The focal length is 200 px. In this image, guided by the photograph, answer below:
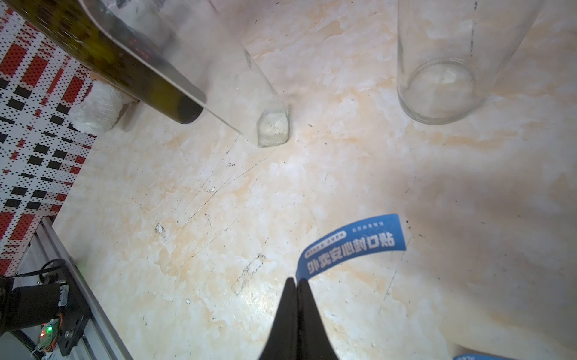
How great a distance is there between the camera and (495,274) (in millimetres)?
155

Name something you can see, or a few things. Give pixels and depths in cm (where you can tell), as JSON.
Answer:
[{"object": "bottle", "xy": [273, 127], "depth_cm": 27.3}, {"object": "blue label", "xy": [352, 243]}]

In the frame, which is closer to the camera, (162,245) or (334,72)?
(334,72)

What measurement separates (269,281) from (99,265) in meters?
0.377

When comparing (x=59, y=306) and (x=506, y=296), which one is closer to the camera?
(x=506, y=296)

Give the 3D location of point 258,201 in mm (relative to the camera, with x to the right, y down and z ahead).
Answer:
(-42, 30, 267)

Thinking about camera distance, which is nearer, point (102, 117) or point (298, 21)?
point (298, 21)

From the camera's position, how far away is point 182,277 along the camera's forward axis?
28.7 cm

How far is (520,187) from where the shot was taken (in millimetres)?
162

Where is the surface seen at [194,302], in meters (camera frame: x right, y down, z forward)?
(-0.126, 0.155, 0.267)

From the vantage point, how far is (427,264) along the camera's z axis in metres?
0.174

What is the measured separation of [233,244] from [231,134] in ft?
0.518

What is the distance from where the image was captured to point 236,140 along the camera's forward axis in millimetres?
315

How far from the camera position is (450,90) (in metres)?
0.157

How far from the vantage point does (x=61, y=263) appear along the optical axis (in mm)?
424

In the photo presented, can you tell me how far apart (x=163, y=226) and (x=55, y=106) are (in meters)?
0.520

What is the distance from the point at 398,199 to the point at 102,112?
1.869ft

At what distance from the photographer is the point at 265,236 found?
24.8 cm
